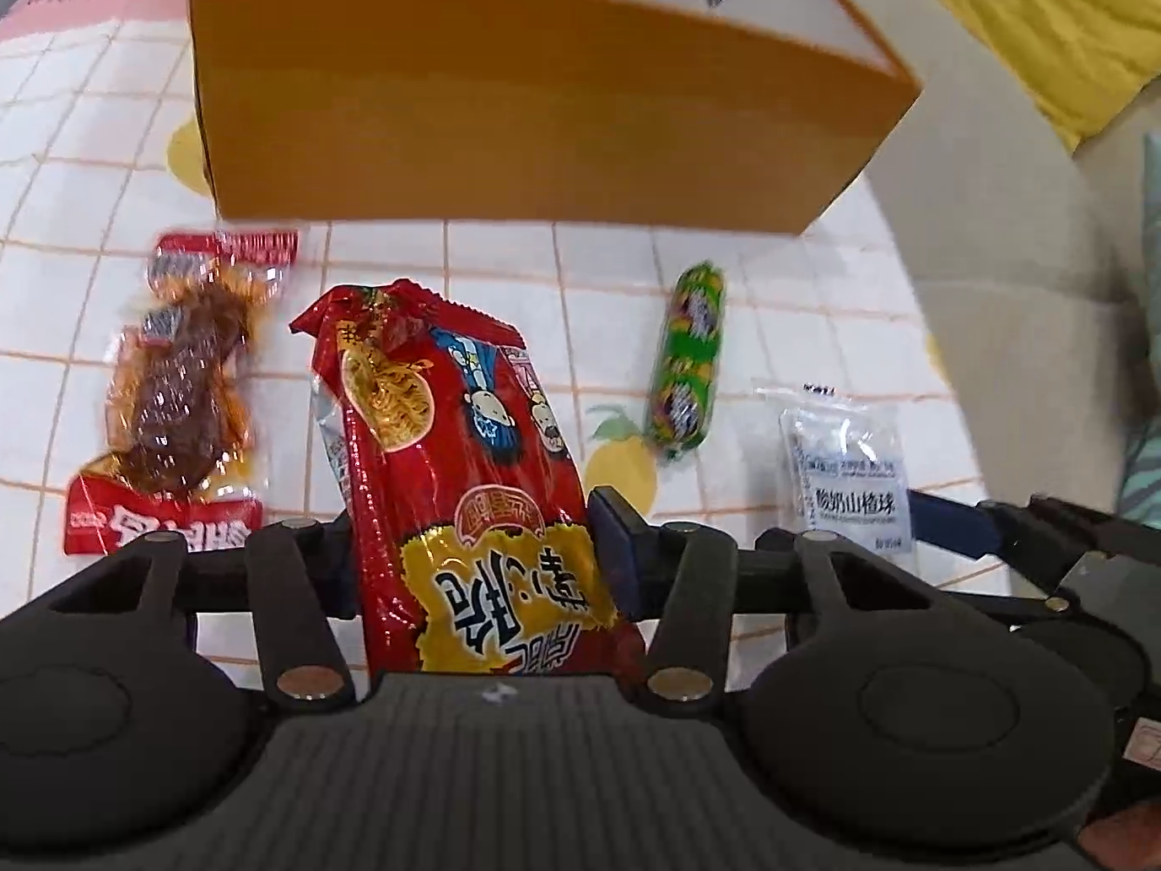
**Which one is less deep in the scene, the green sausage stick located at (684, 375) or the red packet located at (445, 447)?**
The red packet.

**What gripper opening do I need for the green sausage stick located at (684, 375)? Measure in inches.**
1 in.

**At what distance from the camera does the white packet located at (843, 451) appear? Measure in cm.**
20 cm.

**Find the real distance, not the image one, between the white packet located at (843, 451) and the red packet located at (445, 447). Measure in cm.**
16 cm.

